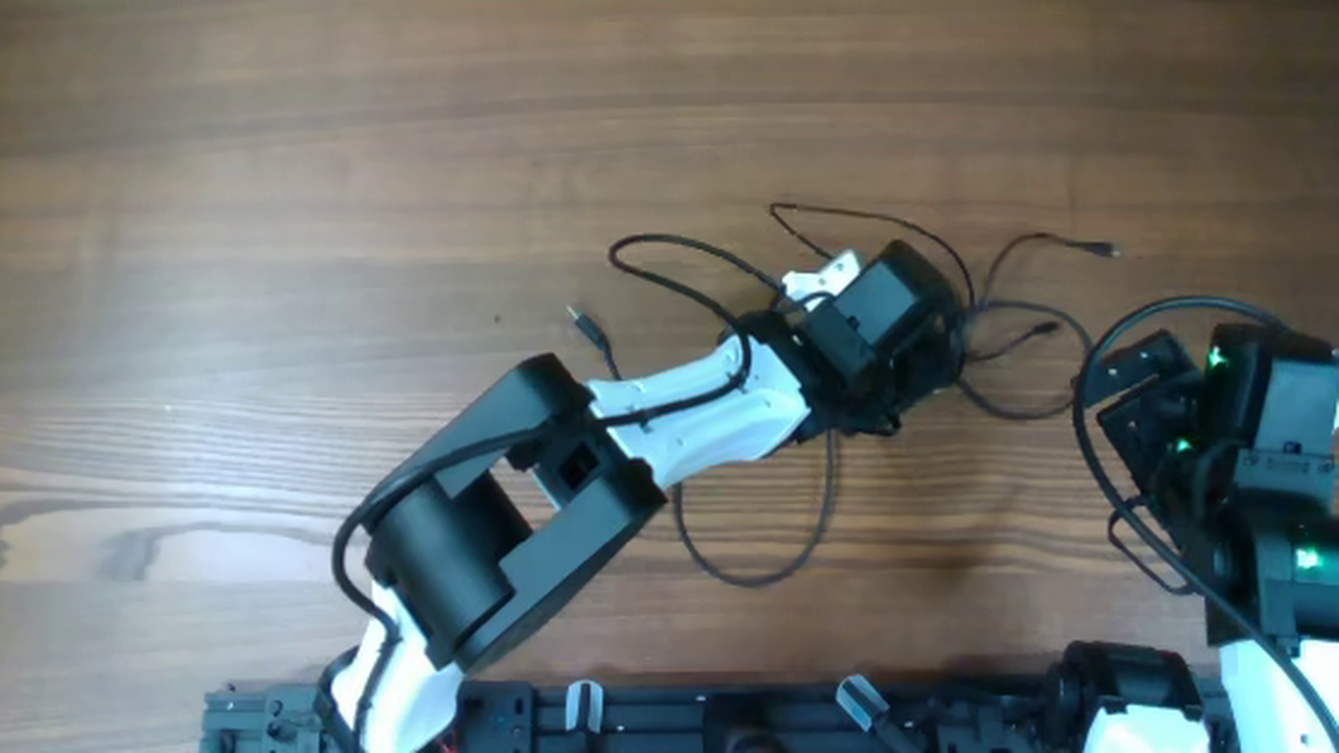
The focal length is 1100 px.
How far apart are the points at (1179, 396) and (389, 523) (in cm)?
46.6
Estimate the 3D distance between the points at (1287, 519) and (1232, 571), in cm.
3.6
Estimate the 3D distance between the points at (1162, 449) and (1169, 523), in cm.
6.6
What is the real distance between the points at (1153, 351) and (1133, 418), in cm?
4.5
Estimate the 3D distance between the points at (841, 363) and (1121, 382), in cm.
17.4
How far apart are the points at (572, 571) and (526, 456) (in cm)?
7.5
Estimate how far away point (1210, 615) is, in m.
0.532
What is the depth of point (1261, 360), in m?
0.543
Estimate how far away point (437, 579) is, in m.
0.481
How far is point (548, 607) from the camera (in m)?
0.476
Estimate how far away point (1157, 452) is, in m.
0.646
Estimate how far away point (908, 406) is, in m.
0.807
